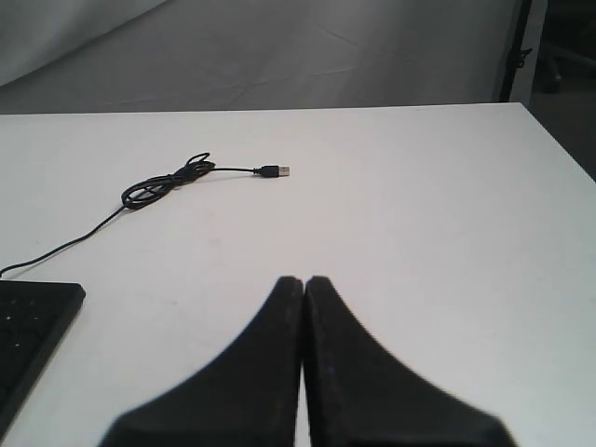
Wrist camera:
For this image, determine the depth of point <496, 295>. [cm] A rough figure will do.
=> Along the camera's viewing axis, point <496, 295> is 35cm out.
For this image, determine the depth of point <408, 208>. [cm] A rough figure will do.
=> Along the camera's viewing axis, point <408, 208> is 45cm out.
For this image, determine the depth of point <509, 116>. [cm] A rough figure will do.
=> Along the camera's viewing axis, point <509, 116> is 61cm out.
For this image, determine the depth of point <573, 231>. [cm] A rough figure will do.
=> Along the camera's viewing axis, point <573, 231> is 41cm out.
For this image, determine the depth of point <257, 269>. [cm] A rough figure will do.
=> Along the camera's viewing axis, point <257, 269> is 38cm out.
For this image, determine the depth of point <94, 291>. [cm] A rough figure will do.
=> Along the camera's viewing axis, point <94, 291> is 37cm out.
